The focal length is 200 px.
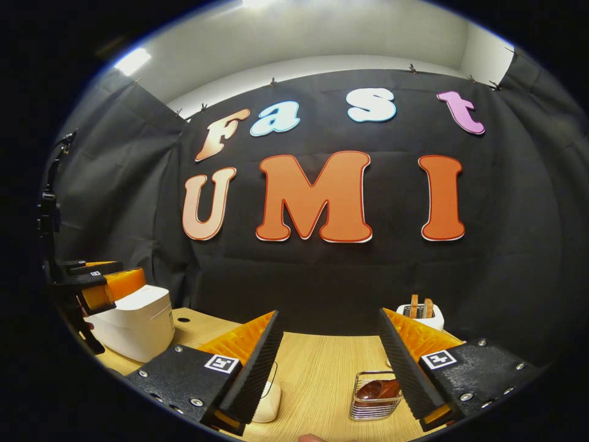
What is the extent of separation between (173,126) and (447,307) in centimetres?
184.7

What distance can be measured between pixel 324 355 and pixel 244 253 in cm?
46.1

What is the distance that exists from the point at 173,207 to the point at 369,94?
3.619 feet

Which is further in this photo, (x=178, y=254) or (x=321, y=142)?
(x=178, y=254)

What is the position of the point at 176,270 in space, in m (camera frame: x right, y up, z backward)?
(-0.614, -0.273, -0.846)

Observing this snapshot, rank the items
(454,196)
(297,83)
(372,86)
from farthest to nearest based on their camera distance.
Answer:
(297,83)
(372,86)
(454,196)

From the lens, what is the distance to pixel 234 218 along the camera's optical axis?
2.330 ft

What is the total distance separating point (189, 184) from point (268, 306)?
702 millimetres

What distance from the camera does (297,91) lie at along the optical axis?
765 mm

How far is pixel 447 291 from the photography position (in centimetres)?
45.8

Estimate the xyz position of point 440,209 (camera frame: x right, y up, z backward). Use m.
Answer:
(0.453, 0.047, -0.494)

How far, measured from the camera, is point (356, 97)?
0.66 meters

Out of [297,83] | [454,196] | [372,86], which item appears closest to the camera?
[454,196]

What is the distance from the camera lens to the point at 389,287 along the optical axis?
52.7 cm

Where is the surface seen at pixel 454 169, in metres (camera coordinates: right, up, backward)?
(0.537, 0.211, -0.485)

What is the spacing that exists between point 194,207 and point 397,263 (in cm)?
83.4

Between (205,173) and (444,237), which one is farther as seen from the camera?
(205,173)

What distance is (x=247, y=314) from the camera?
66.4 cm

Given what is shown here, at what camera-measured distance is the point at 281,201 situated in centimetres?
65.9

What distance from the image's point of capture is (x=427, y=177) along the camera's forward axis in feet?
1.70

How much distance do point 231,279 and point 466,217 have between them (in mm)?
871

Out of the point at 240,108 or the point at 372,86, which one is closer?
the point at 372,86

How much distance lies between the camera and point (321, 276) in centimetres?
59.5
